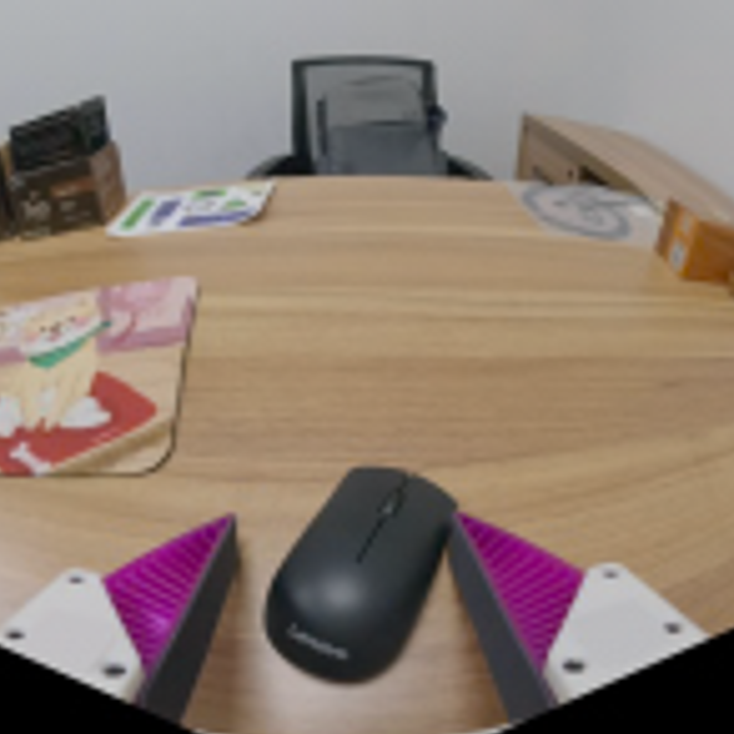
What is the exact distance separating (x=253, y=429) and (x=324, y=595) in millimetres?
122

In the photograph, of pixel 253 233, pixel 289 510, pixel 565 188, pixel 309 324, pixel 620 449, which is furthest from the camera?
pixel 565 188

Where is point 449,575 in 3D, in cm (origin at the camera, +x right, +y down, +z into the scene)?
(3.9, 9.7, 18.7)

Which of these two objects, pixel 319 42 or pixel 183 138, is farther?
pixel 183 138

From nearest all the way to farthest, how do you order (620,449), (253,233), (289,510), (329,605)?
(329,605) < (289,510) < (620,449) < (253,233)

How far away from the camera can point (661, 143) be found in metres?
1.041

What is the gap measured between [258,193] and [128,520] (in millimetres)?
441

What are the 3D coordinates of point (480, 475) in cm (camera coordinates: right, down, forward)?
(6.1, 5.8, 22.8)

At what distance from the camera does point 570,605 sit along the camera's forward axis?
0.296 feet

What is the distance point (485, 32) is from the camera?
3.981 ft

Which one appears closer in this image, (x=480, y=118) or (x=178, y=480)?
(x=178, y=480)

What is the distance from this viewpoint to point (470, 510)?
0.694 ft

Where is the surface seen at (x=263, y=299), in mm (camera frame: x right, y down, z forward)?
(-83, -55, 345)

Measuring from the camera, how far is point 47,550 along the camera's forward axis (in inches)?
6.83

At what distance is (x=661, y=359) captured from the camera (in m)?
0.301

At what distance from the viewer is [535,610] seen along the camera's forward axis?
0.315 ft

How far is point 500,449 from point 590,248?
31.9 cm

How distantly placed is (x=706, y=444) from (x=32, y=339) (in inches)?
21.23

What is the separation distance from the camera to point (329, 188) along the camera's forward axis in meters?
0.533

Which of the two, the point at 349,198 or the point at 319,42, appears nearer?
the point at 349,198

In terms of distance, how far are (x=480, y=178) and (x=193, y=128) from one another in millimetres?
1135

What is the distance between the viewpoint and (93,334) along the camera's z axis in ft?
1.000

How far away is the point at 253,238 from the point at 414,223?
171 millimetres
